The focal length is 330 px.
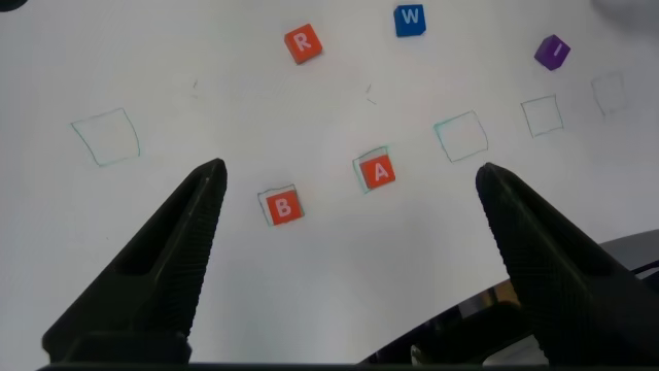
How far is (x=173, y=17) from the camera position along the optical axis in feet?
1.10

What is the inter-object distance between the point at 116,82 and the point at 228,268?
21.6 centimetres

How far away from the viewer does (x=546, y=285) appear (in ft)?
0.27

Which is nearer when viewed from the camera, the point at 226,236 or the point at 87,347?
the point at 87,347

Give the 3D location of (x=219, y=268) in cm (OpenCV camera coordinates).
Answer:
(-10.7, 8.7, 34.3)

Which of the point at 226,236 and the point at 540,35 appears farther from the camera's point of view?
the point at 540,35

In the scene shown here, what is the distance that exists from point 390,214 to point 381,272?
0.07 metres

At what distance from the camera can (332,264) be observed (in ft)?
1.20

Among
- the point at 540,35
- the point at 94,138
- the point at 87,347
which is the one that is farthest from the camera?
the point at 540,35

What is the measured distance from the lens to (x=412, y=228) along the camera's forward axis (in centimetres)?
38.2

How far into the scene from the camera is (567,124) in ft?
1.39

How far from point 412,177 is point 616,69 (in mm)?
328

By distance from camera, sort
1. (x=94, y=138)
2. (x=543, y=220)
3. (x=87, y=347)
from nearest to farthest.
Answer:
(x=87, y=347)
(x=543, y=220)
(x=94, y=138)

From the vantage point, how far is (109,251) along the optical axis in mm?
324

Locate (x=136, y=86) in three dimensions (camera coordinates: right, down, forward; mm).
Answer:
(-187, -98, 330)

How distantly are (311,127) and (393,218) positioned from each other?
139 millimetres

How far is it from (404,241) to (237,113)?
0.760 ft

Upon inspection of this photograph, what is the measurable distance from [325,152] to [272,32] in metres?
0.14

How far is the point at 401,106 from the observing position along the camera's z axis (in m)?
0.38

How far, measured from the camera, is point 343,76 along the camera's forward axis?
1.209 ft

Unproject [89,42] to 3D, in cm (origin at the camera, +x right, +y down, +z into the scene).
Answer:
(-23.0, -13.9, 32.2)

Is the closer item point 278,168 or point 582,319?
point 582,319

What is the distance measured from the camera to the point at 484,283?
400 millimetres
